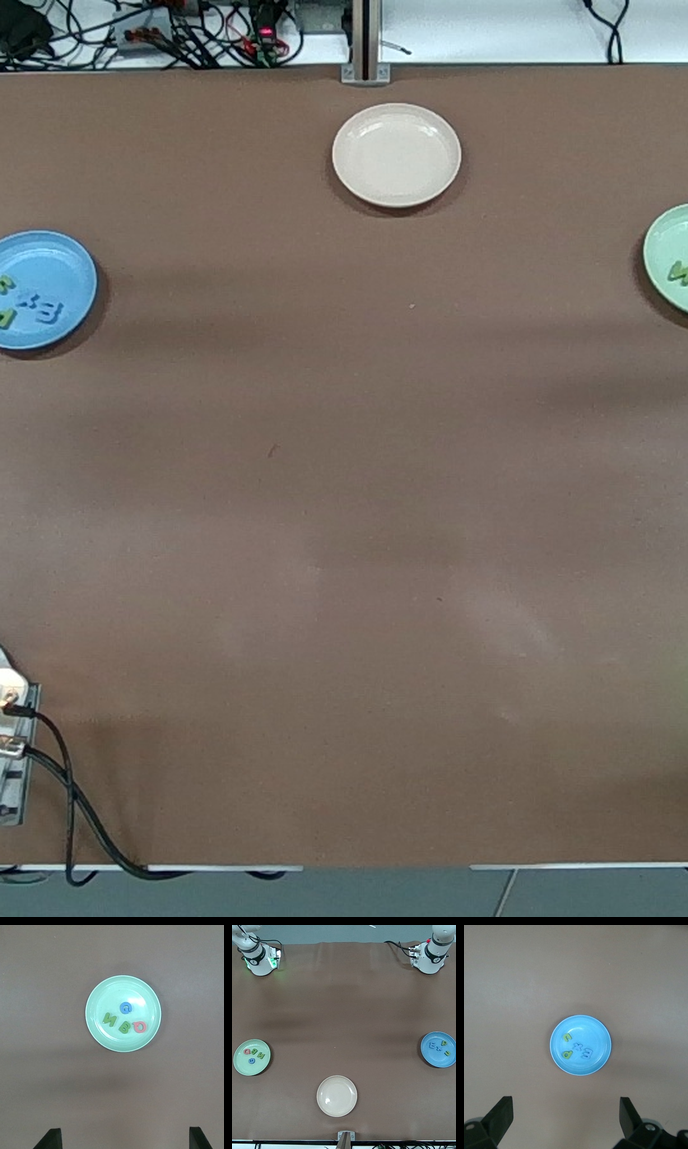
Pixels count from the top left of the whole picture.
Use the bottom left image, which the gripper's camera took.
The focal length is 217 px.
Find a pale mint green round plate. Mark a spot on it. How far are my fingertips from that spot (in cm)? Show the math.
Where the fingertips would meet: at (125, 1131), depth ≈ 16.4 cm
Pale mint green round plate: at (95, 1029), depth ≈ 58.1 cm
Forward = object depth − fingertip depth = 58.1 − 16.4 = 41.7 cm
Right of the fingertips ≈ -10.7 cm
Down from the fingertips ≈ -12.1 cm
Total distance = √(forward² + right² + down²) = √(41.7² + (-10.7)² + (-12.1)²) = 44.7 cm
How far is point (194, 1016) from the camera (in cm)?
58.6
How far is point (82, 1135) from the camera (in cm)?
65.5
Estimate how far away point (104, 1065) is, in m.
0.615
